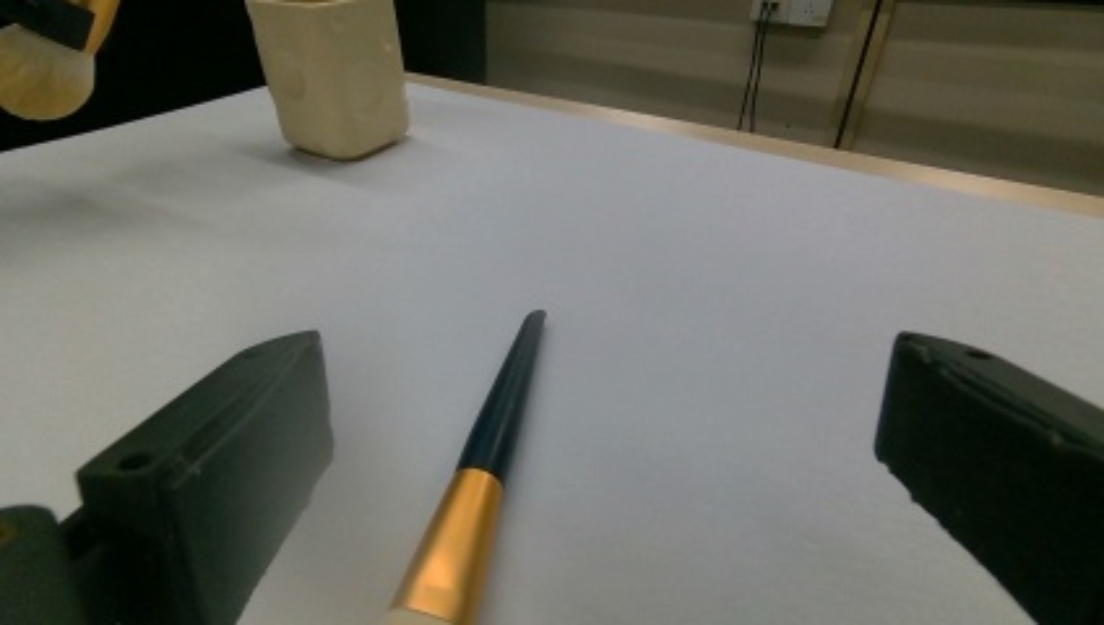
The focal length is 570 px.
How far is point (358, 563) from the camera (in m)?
0.170
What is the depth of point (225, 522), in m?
0.063
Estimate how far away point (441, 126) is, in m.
0.494
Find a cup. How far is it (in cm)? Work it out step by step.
Location: (326, 40)
Edge pixels: (268, 83), (403, 67)
Size in the image = √((403 − 268)² + (83 − 67)²) = 136 px
Real size ≈ 9.8 cm
Depth = focal length × real size / size in the image = 570 × 9.8 / 136 = 41.1 cm
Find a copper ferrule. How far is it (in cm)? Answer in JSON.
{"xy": [446, 574], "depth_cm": 15.2}
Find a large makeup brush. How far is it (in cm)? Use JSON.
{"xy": [50, 42], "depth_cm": 30.8}
